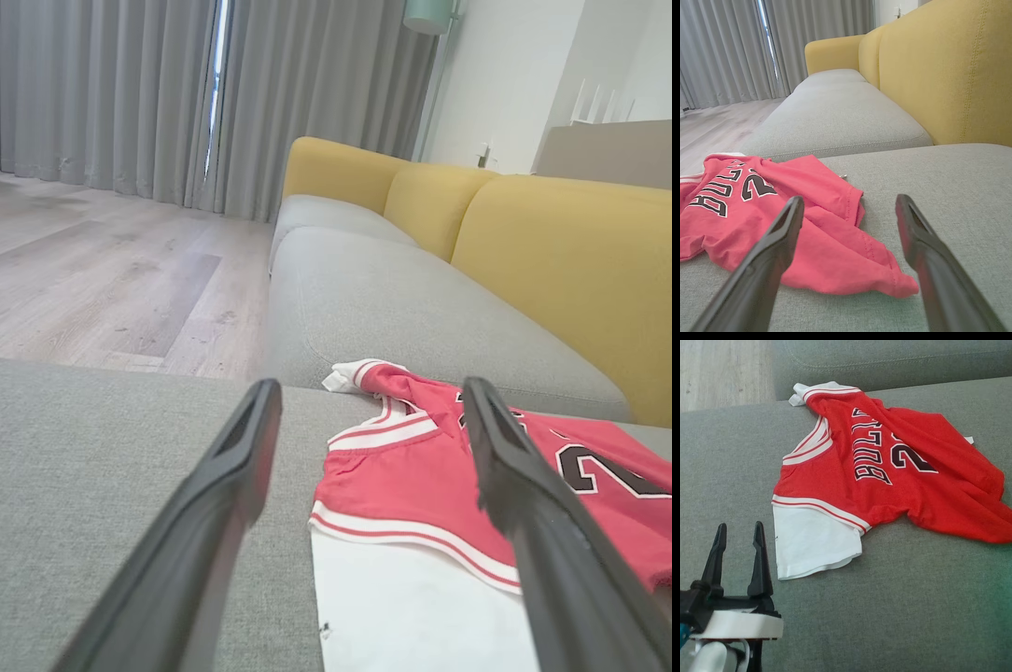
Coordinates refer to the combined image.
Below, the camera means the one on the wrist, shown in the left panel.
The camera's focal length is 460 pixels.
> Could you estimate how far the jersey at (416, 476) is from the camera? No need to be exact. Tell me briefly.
The jersey at (416, 476) appears at a camera distance of 29 centimetres.
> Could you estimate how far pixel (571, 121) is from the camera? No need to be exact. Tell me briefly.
Pixel (571, 121) appears at a camera distance of 166 centimetres.
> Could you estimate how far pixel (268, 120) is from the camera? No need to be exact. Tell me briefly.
Pixel (268, 120) appears at a camera distance of 334 centimetres.
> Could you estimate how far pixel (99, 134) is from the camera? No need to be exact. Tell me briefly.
Pixel (99, 134) appears at a camera distance of 327 centimetres.
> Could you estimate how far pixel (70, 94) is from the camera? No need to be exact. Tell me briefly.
Pixel (70, 94) appears at a camera distance of 316 centimetres.
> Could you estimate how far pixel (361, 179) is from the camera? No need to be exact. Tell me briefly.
Pixel (361, 179) appears at a camera distance of 269 centimetres.
